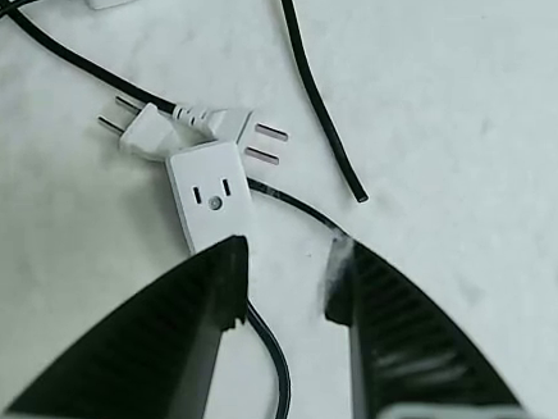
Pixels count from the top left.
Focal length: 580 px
So how far away from us is the socket at 207,194 in this picture?
A. 23 centimeters
B. 45 centimeters
A. 23 centimeters
From the camera, how far is the spot at pixel 191,92?
A. 10 centimeters
B. 27 centimeters
C. 16 centimeters
D. 6 centimeters
B. 27 centimeters
What distance is the spot at pixel 30,46 from the camera at?
A. 15 centimeters
B. 8 centimeters
C. 27 centimeters
D. 49 centimeters
C. 27 centimeters
Is it the spot at pixel 470,251 or the spot at pixel 444,7 that's closer to the camera?
A. the spot at pixel 470,251
B. the spot at pixel 444,7
A. the spot at pixel 470,251
Estimate how far the socket at 207,194 lies from the spot at pixel 30,46 in the physical scene.
A. 6 centimeters
B. 25 centimeters
C. 12 centimeters
D. 54 centimeters
C. 12 centimeters
Estimate the distance from the camera to the spot at pixel 259,65.
A. 18 centimeters
B. 28 centimeters
B. 28 centimeters
